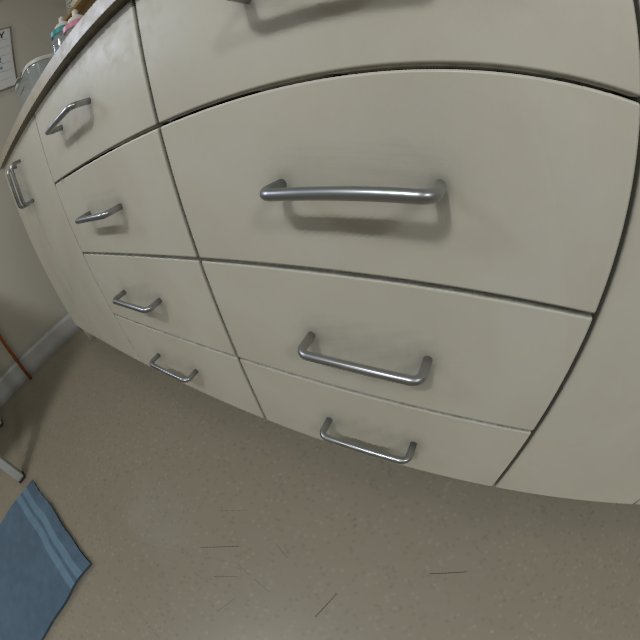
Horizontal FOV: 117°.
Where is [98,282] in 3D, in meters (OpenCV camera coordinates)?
(-0.535, -0.091, 0.623)

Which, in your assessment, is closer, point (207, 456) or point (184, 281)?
point (184, 281)

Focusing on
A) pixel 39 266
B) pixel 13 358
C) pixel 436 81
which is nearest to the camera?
pixel 436 81

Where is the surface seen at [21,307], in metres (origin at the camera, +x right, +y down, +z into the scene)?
(-1.312, -0.055, 0.932)

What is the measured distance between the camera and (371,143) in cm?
21.0

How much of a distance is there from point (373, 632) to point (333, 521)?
236 millimetres

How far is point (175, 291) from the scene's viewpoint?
1.528ft

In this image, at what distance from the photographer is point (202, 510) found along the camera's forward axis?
0.549 metres

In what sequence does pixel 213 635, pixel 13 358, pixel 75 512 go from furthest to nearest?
1. pixel 13 358
2. pixel 75 512
3. pixel 213 635

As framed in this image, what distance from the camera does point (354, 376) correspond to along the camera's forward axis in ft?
1.284

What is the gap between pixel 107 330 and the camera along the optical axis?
809 mm

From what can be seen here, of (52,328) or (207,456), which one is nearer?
(207,456)

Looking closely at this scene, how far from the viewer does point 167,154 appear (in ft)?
0.998

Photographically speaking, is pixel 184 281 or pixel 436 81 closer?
pixel 436 81

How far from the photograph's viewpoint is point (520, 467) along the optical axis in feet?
1.174

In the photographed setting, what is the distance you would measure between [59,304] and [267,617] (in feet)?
4.851

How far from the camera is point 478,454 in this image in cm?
38.0

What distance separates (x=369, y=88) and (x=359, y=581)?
665 millimetres

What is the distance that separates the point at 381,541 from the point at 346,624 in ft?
0.568

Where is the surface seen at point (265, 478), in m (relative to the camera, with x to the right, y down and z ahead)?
(-0.116, 0.338, 0.604)

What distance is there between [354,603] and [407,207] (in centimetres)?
59.1

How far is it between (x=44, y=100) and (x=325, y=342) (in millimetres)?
698

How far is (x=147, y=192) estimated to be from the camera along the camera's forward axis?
353 mm
